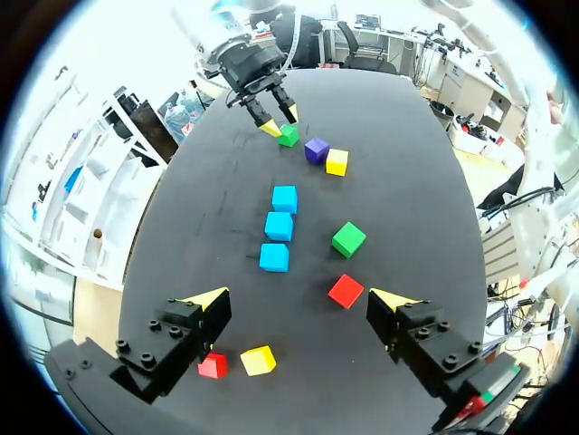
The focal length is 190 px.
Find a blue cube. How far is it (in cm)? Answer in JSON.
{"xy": [274, 257], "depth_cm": 22.7}
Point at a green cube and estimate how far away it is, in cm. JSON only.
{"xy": [348, 239], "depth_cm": 22.6}
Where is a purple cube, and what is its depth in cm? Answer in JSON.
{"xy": [317, 149], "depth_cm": 29.6}
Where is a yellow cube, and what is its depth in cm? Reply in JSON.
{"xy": [258, 360], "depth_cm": 17.4}
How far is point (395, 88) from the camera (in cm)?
42.9
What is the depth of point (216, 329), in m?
0.08
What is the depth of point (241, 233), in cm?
28.2
